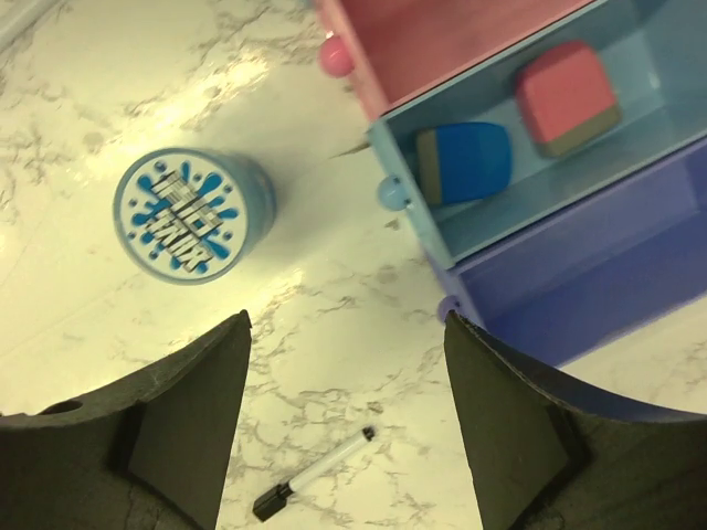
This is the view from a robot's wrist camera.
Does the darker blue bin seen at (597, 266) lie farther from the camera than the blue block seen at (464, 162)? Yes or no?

Yes.

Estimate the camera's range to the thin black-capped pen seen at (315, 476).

31.0 centimetres.

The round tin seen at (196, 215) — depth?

19.8 centimetres.

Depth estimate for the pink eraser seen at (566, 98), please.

22.9 centimetres.

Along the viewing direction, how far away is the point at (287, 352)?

29.0 centimetres.

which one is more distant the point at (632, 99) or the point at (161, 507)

The point at (632, 99).

